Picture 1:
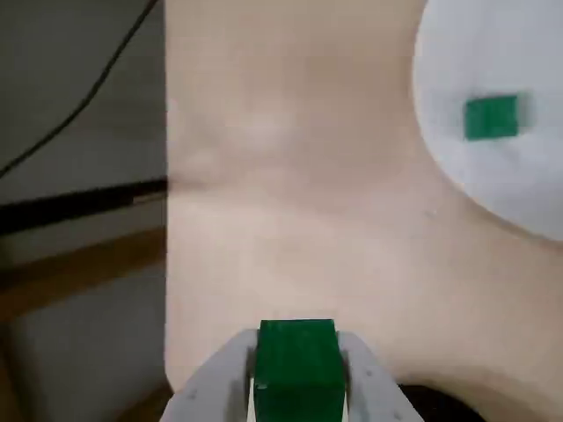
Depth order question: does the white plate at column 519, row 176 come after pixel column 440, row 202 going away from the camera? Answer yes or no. No
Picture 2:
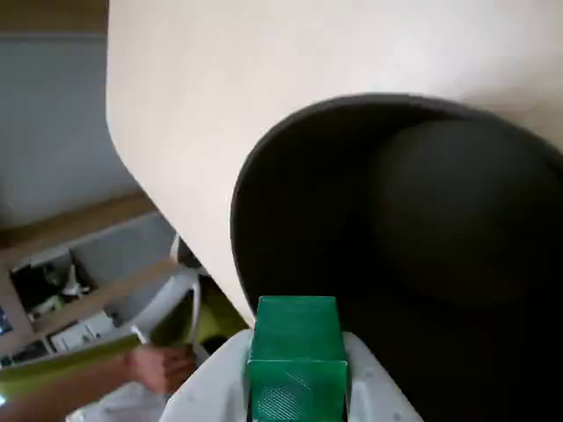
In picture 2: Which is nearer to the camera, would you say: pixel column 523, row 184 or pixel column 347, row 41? pixel column 523, row 184
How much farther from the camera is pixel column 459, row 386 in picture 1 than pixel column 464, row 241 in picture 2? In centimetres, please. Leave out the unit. 4
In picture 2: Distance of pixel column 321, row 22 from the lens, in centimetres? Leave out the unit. 18
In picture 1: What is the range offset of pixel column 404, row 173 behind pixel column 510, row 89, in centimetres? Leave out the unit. 4
